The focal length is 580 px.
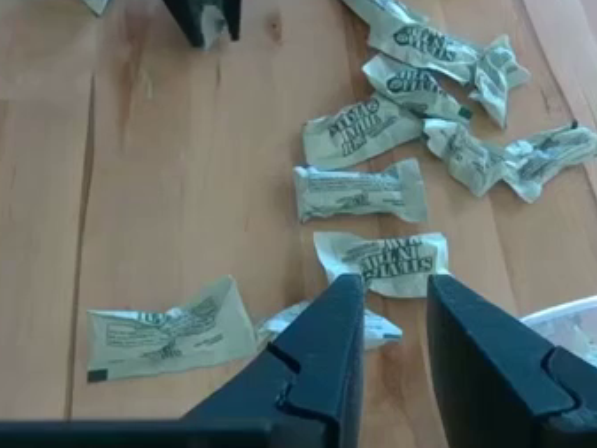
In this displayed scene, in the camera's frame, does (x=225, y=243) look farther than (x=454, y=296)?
Yes

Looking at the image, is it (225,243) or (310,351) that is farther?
(225,243)

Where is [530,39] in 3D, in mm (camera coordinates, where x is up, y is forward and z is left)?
(100, 300, -126)

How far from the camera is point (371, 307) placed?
0.754 ft

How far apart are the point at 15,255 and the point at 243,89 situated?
0.118 metres

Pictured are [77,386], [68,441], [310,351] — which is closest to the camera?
[68,441]

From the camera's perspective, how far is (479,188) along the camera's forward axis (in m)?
0.249

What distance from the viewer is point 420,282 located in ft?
0.748

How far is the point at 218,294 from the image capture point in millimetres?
215

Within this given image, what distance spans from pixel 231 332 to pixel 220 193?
0.061 metres

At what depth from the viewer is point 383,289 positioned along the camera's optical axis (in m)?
0.228

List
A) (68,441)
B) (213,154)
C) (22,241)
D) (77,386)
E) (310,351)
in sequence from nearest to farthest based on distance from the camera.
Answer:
(68,441), (310,351), (77,386), (22,241), (213,154)

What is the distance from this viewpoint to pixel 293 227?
0.243 m

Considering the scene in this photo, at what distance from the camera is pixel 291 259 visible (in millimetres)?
237

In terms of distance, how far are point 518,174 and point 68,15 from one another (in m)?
0.223

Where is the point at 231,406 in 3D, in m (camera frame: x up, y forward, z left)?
(-0.019, 0.062, 0.007)

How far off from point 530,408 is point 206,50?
249mm

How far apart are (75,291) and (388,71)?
16.7cm

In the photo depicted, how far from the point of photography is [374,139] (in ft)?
0.856

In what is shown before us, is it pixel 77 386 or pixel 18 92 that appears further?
pixel 18 92

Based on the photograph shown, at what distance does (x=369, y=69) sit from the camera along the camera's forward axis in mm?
267

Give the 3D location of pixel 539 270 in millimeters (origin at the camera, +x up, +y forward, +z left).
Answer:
(-20, 243, -105)

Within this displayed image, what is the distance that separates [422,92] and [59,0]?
0.585 ft
